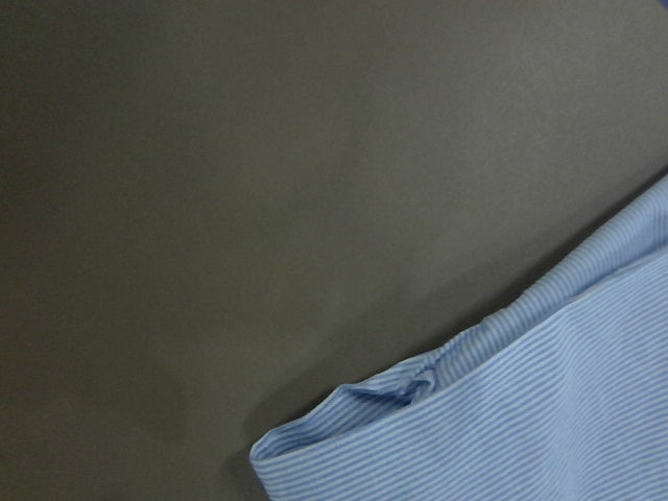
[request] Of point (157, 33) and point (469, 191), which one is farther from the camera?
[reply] Point (469, 191).
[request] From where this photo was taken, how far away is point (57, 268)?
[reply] Approximately 167 mm.
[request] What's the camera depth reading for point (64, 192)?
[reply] Approximately 168 mm.
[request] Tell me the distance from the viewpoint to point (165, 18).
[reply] Approximately 176 mm.
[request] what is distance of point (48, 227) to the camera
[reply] Approximately 167 mm.
